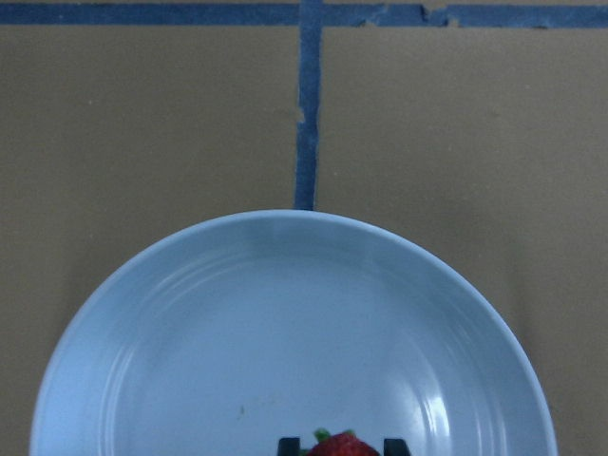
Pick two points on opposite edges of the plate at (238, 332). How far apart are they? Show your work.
Actual size ≈ 17.0 cm
Opposite edges: (64, 332), (512, 332)
Apparent size = 512 − 64 = 448 px
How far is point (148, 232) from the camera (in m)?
0.192
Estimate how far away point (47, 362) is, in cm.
19.5
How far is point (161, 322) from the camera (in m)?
0.182
